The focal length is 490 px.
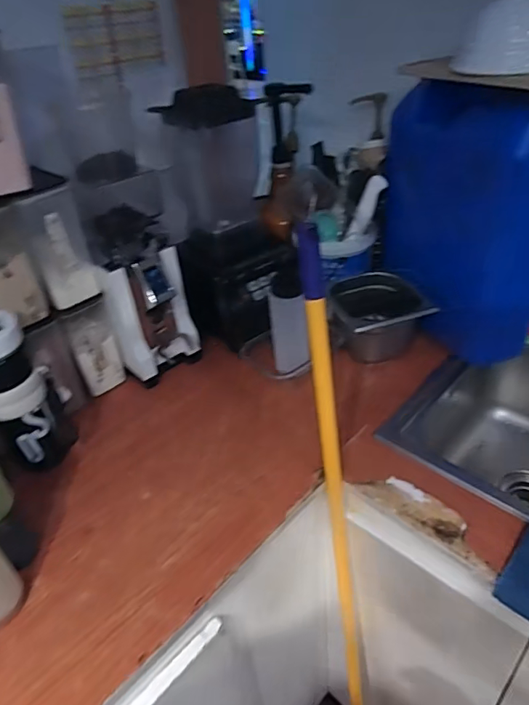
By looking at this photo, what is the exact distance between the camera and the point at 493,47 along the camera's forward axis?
2.116ft

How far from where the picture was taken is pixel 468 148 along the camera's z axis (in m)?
0.72

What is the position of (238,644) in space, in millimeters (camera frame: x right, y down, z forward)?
(-37, 415, 699)

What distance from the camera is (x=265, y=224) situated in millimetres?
918

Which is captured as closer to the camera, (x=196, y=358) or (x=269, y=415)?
(x=269, y=415)

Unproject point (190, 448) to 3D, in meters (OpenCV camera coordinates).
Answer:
(-0.112, 0.146, 0.749)

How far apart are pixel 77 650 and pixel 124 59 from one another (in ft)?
2.84

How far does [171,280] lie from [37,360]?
24.4 centimetres

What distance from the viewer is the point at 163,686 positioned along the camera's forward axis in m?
0.56

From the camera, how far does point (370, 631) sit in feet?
2.83

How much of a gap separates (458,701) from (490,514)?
38.8cm

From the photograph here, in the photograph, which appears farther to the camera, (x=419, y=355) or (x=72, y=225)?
(x=419, y=355)

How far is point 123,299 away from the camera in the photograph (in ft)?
2.58

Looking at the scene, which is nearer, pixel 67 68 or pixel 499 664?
pixel 499 664

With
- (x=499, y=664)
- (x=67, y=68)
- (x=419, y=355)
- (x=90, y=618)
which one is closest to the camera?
(x=90, y=618)

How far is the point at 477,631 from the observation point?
2.046 feet

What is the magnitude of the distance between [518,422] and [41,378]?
859 mm

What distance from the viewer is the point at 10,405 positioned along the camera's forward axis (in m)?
0.66

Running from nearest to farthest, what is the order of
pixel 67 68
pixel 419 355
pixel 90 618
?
pixel 90 618 → pixel 67 68 → pixel 419 355

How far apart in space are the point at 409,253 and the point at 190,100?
1.488 ft

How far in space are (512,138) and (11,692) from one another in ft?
2.86

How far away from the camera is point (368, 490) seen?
66.3 cm

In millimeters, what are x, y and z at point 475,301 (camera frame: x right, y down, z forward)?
(331, -80, 770)
